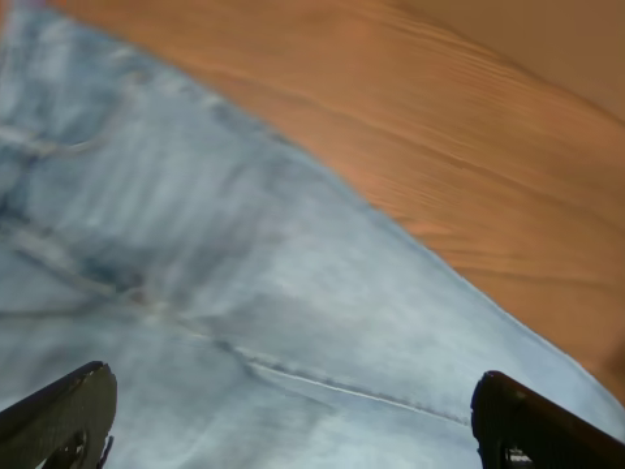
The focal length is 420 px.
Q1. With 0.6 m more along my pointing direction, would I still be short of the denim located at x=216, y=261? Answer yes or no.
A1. no

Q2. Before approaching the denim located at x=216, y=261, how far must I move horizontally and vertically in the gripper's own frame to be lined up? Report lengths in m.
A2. left by 0.079, down by 0.135

